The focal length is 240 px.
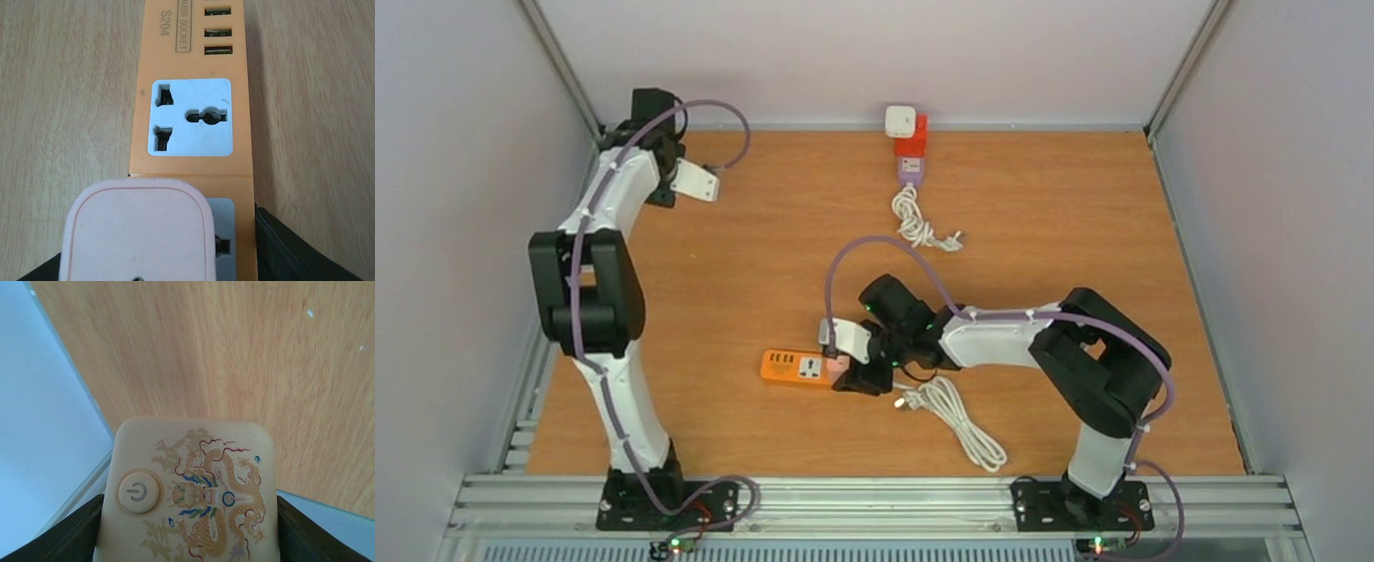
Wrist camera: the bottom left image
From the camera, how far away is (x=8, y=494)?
279 mm

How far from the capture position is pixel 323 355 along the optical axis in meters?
0.147

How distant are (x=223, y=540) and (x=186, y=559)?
0.013 metres

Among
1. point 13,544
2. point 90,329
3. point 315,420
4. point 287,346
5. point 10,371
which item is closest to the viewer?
point 287,346

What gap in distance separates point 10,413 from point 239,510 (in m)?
0.287

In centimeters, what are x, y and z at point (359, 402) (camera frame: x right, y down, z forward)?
(11.2, -1.2, 15.7)

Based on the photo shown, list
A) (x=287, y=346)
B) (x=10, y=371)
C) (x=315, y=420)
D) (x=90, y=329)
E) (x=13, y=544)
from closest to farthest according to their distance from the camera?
(x=287, y=346) < (x=315, y=420) < (x=90, y=329) < (x=10, y=371) < (x=13, y=544)

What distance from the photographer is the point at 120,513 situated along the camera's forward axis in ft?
0.262

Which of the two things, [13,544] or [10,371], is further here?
[13,544]

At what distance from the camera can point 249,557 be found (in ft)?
0.243

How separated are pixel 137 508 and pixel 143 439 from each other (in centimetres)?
2.3

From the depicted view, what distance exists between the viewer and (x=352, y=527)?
0.820 feet

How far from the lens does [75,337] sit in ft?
0.814

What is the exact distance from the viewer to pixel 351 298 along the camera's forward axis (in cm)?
12.2

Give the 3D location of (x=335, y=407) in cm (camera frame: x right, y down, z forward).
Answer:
(10.2, -1.0, 16.7)

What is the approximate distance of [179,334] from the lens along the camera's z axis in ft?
0.609

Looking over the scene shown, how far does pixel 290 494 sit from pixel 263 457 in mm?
209

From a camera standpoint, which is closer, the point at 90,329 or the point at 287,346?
the point at 287,346

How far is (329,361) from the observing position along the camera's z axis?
0.486 feet

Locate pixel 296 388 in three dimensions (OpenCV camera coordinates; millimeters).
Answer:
(77, -23, 171)

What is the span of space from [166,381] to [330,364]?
135 millimetres

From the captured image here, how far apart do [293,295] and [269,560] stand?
5.16 inches

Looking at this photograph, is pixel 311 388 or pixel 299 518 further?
pixel 311 388
